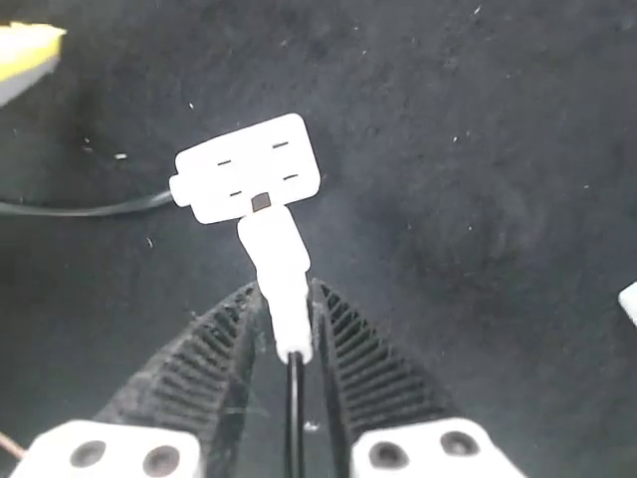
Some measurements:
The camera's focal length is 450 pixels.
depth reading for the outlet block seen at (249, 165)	16.3 cm.
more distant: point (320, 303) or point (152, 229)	Point (152, 229).
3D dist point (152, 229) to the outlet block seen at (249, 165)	5.5 cm.
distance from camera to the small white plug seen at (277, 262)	12.2 cm.
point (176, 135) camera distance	17.6 cm.
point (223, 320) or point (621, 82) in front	Point (223, 320).
